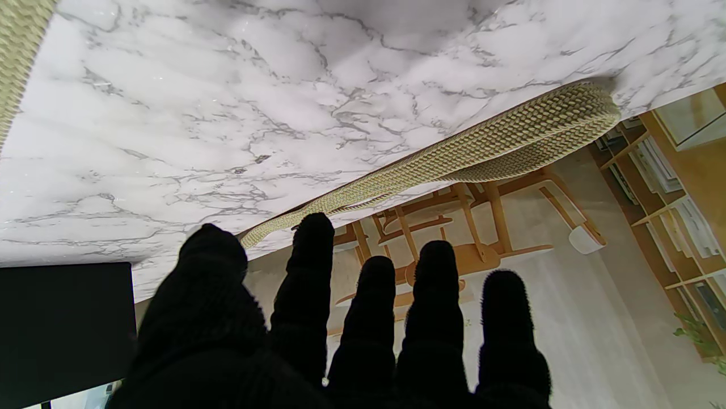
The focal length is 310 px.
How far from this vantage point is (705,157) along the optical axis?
532mm

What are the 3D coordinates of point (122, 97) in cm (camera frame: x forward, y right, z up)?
(14.9, -11.4, 5.8)

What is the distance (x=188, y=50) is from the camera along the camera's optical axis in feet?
0.438

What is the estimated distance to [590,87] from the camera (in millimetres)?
245

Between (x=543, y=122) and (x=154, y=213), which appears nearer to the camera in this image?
(x=543, y=122)

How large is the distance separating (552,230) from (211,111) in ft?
1.943

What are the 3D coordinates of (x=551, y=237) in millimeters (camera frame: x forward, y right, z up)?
(560, 354, -37)

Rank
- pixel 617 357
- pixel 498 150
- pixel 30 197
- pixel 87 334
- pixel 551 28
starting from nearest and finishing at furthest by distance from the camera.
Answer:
pixel 551 28, pixel 30 197, pixel 498 150, pixel 87 334, pixel 617 357

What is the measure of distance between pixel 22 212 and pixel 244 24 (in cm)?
23.8

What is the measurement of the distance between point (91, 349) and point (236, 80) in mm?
391

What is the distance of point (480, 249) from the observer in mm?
588

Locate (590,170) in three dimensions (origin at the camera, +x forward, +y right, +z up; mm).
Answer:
(572, 435, 88)

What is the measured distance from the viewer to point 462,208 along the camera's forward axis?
614 mm

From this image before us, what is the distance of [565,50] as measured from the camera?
0.658 feet

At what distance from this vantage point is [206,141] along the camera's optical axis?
20.1 cm

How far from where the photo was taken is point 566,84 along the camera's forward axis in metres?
0.244

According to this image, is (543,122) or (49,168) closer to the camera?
(49,168)

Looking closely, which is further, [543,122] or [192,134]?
[543,122]

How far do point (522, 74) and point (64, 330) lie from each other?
518mm

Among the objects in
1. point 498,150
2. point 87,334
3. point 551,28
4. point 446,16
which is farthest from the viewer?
point 87,334

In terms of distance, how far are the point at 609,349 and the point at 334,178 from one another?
1.726 ft

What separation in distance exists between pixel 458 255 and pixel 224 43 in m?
0.546

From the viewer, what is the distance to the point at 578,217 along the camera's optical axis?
21.91 inches
